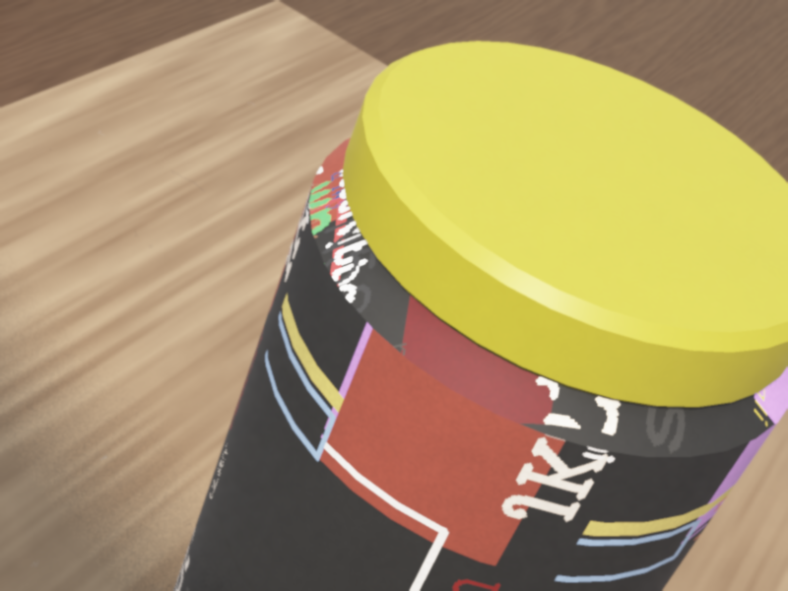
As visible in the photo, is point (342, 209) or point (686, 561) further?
point (686, 561)

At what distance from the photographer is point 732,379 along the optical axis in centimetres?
19.3

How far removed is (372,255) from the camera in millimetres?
201

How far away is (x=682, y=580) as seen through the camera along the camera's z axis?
0.369 m

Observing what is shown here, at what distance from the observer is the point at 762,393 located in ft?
0.681

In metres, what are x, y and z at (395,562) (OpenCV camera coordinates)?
(0.000, 0.043, 0.211)

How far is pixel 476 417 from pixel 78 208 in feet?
0.823

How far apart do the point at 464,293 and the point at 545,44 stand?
7.244ft

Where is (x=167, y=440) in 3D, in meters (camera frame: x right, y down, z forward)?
(-0.059, 0.038, 0.348)

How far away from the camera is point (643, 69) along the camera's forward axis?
238.8 centimetres

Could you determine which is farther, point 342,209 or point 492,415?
point 342,209

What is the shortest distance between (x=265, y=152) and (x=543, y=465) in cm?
29.5

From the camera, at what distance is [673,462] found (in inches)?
7.70

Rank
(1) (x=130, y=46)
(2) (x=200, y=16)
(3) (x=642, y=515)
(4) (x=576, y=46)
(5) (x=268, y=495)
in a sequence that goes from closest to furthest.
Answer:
(3) (x=642, y=515) → (5) (x=268, y=495) → (1) (x=130, y=46) → (2) (x=200, y=16) → (4) (x=576, y=46)

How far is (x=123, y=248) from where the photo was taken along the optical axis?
0.404 metres

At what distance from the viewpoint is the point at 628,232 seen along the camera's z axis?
200 mm

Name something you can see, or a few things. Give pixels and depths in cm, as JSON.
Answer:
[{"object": "jar", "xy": [506, 341], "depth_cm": 18.7}]
